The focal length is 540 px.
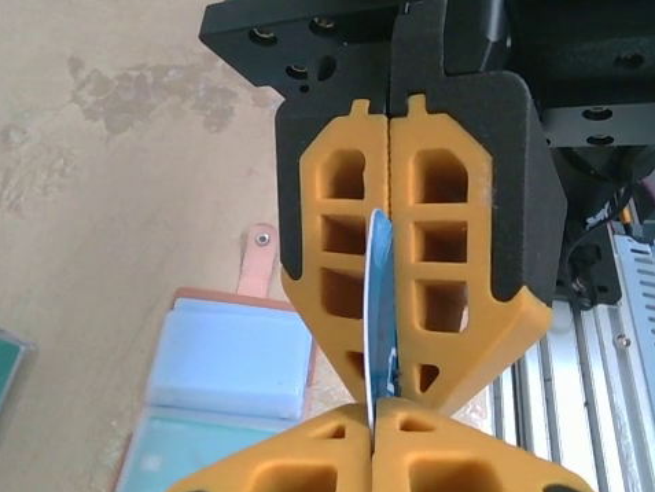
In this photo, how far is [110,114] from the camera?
1.591 ft

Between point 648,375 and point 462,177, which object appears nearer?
point 462,177

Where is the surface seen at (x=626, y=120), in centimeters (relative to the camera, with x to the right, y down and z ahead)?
(7.3, -3.1, 12.5)

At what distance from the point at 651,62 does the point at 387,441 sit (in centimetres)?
9.5

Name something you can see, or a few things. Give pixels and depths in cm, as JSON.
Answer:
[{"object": "card holder", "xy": [227, 403], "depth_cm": 34.2}]

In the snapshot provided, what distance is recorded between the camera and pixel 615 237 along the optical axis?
1.461ft

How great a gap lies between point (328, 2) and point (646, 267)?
16.64 inches

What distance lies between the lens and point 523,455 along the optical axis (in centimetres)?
6.9

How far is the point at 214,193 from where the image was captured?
444 millimetres

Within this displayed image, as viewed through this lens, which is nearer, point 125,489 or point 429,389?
point 429,389

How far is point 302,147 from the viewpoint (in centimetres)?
11.1

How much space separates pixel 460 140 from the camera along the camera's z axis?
94 mm

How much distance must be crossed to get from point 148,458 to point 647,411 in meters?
0.33

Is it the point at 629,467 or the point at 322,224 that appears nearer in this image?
the point at 322,224

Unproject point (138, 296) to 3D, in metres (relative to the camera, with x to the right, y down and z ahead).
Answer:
(-0.133, 0.035, 0.389)

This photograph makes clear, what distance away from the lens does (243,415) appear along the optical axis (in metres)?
0.34

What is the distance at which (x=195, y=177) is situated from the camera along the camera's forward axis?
451 millimetres

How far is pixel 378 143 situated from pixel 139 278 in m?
0.33
